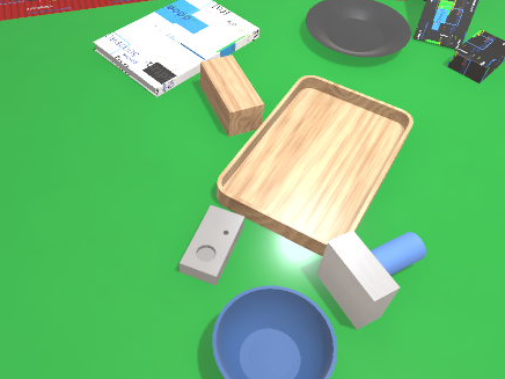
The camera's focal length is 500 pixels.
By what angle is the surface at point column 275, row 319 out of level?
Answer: 46 deg
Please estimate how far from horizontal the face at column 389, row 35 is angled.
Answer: 27 deg
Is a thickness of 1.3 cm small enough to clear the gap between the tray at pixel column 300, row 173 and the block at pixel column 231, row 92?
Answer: No
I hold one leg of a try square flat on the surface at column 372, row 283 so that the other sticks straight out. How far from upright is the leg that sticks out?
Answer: 0 deg
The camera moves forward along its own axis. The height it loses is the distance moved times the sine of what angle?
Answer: 51 deg
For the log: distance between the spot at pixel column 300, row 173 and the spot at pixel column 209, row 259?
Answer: 15.3 cm
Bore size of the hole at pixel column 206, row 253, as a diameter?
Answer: 1.9 cm
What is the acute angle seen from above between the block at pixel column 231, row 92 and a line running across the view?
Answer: 66 deg
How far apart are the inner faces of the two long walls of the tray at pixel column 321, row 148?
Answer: 13.9 cm
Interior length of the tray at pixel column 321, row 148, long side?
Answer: 21.6 cm
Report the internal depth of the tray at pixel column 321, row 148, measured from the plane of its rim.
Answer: 1.7 cm
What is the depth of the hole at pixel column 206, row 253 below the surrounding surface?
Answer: 0.5 cm
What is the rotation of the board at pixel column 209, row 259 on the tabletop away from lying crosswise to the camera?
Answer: 70 deg
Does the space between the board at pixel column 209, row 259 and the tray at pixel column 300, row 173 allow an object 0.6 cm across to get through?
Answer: Yes
